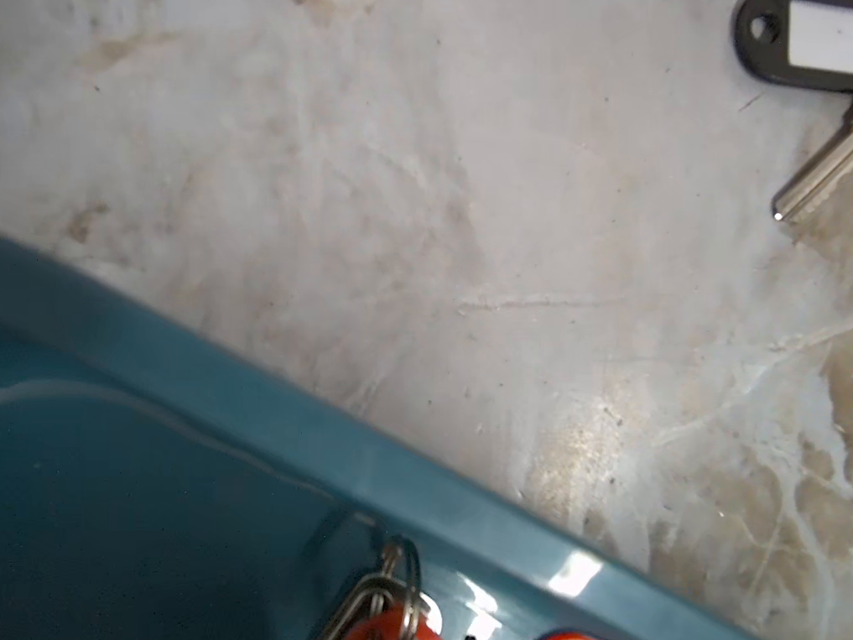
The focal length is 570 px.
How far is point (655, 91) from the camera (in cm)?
12.3
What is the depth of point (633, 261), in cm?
12.2
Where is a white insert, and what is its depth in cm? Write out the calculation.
Location: (843, 39)
Opposite edges: (842, 72), (851, 8)
Span in pixels = sqrt((851 - 842)^2 + (72 - 8)^2) = 65 px
Actual span: about 1.4 cm
Depth = focal length * actual span / span in pixels = 570 * 1.4 / 65 = 12.3 cm
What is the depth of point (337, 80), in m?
0.11
